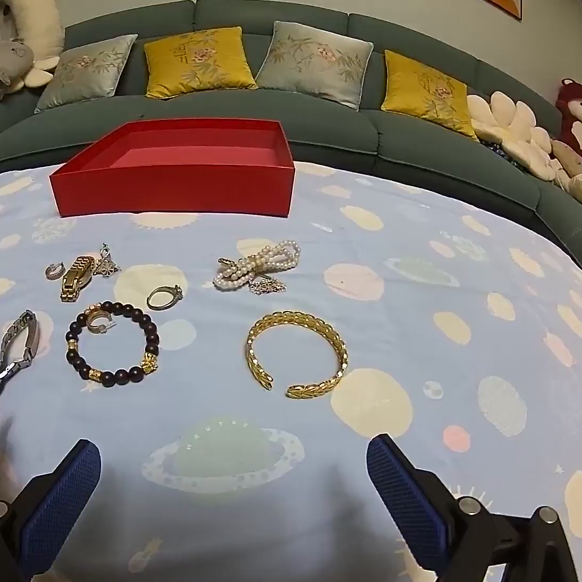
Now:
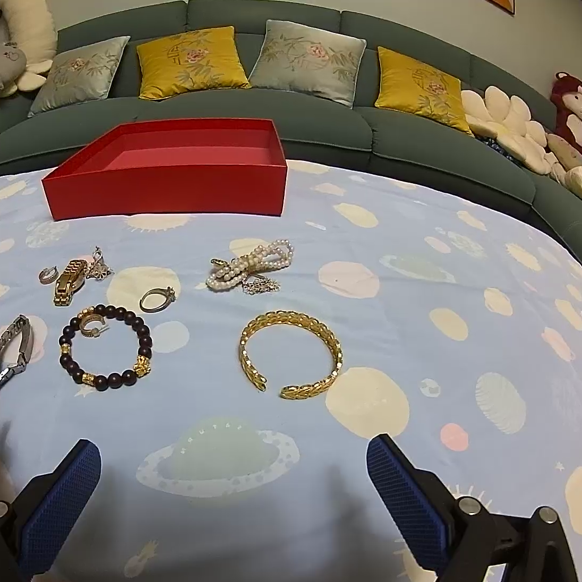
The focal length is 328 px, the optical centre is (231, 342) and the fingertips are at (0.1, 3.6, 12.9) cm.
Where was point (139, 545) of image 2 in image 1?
[143, 541]
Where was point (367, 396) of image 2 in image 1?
[370, 397]
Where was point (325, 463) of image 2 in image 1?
[326, 462]
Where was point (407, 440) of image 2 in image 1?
[408, 440]
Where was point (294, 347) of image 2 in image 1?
[300, 347]
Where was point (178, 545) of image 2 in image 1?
[180, 542]
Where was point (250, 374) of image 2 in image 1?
[256, 372]
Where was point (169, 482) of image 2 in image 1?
[174, 478]
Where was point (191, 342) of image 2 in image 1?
[198, 340]
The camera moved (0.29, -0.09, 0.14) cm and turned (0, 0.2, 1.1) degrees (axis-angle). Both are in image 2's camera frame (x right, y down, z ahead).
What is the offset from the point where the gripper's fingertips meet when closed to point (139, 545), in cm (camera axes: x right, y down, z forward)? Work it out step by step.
In image 1: (143, 541)
Lens distortion: too large to triangulate
Depth ≈ 11.5 cm
Right of the camera ≈ -3.8 cm
Down from the camera ≈ 8.5 cm
Offset = (right, down, depth) - fingertips = (-3.8, 8.5, 11.5) - (0.1, 3.6, 12.9) = (-3.9, 4.9, -1.4) cm
Between the fingers? no
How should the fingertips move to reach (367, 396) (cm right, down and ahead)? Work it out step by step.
In image 1: (370, 397)
Lens distortion: small
Corrected for the turn = (370, 397) rotated by (0, -0.2, -1.1) degrees = (370, 394)
Shift in x = 370 - 367 = 3 px, too small to triangulate
Depth ≈ 16.3 cm
Right of the camera ≈ 7.3 cm
Down from the camera ≈ 2.9 cm
Offset = (right, down, depth) - fingertips = (7.3, 2.9, 16.3) - (0.1, 3.6, 12.9) = (7.2, -0.7, 3.4) cm
Between the fingers? no
